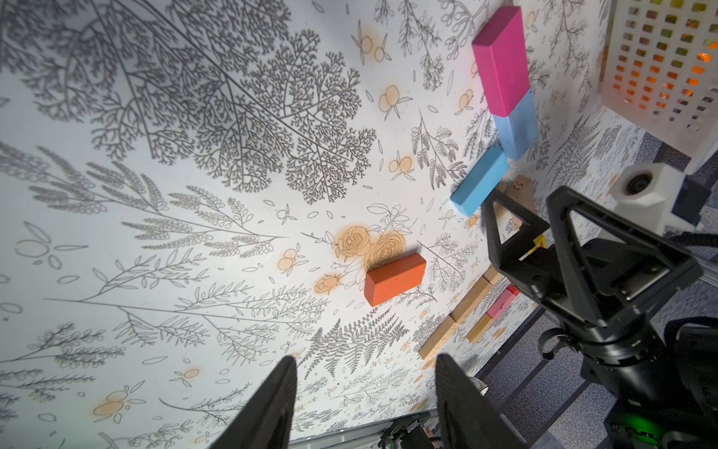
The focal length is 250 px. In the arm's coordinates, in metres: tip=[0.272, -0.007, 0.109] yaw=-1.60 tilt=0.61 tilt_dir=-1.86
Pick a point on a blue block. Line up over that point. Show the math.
Blue block: pixel (490, 169)
Where the gripper would land: (280, 234)
Gap right in the picture ≈ 0.185 m
Gap up in the picture ≈ 0.002 m
Picture right, in the arm's axes = (cos(yaw), sin(yaw)) = (cos(-1.60), sin(-1.60)) = (-0.029, -1.000)
Picture up, in the arm's axes = (-sin(yaw), cos(yaw)) = (1.000, -0.029)
Move = gap right * picture right + gap up * picture up = 0.185 * (-0.029, -1.000) + 0.002 * (1.000, -0.029) = (-0.003, -0.185) m
New position = tip + move = (0.272, -0.007) + (-0.003, -0.185) = (0.269, -0.192) m
Distance to move = sqrt((-0.003)^2 + (-0.185)^2) = 0.185 m
Lined up before the move (within 0.02 m)? 0.185 >= 0.02, so no
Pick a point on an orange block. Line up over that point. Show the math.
Orange block: pixel (397, 276)
Where the gripper would land: (280, 234)
Gap right in the picture ≈ 0.087 m
Gap up in the picture ≈ -0.070 m
Picture right, in the arm's axes = (cos(yaw), sin(yaw)) = (cos(-1.60), sin(-1.60)) = (-0.029, -1.000)
Picture up, in the arm's axes = (-sin(yaw), cos(yaw)) = (1.000, -0.029)
Move = gap right * picture right + gap up * picture up = 0.087 * (-0.029, -1.000) + (-0.070) * (1.000, -0.029) = (-0.073, -0.085) m
New position = tip + move = (0.272, -0.007) + (-0.073, -0.085) = (0.199, -0.092) m
Distance to move = sqrt((-0.073)^2 + (-0.085)^2) = 0.112 m
Lined up before the move (within 0.02 m)? 0.112 >= 0.02, so no
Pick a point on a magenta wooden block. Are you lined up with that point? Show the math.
Magenta wooden block: pixel (499, 44)
Where the gripper would land: (280, 234)
Gap right in the picture ≈ 0.147 m
Gap up in the picture ≈ 0.090 m
Picture right, in the arm's axes = (cos(yaw), sin(yaw)) = (cos(-1.60), sin(-1.60)) = (-0.029, -1.000)
Picture up, in the arm's axes = (-sin(yaw), cos(yaw)) = (1.000, -0.029)
Move = gap right * picture right + gap up * picture up = 0.147 * (-0.029, -1.000) + 0.090 * (1.000, -0.029) = (0.086, -0.150) m
New position = tip + move = (0.272, -0.007) + (0.086, -0.150) = (0.358, -0.157) m
Distance to move = sqrt(0.086^2 + (-0.150)^2) = 0.173 m
Lined up (within 0.02 m)? 0.173 >= 0.02, so no
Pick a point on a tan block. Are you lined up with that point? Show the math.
Tan block: pixel (479, 290)
Where the gripper would land: (280, 234)
Gap right in the picture ≈ 0.258 m
Gap up in the picture ≈ -0.199 m
Picture right, in the arm's axes = (cos(yaw), sin(yaw)) = (cos(-1.60), sin(-1.60)) = (-0.029, -1.000)
Picture up, in the arm's axes = (-sin(yaw), cos(yaw)) = (1.000, -0.029)
Move = gap right * picture right + gap up * picture up = 0.258 * (-0.029, -1.000) + (-0.199) * (1.000, -0.029) = (-0.206, -0.252) m
New position = tip + move = (0.272, -0.007) + (-0.206, -0.252) = (0.066, -0.259) m
Distance to move = sqrt((-0.206)^2 + (-0.252)^2) = 0.325 m
Lined up (within 0.02 m)? 0.325 >= 0.02, so no
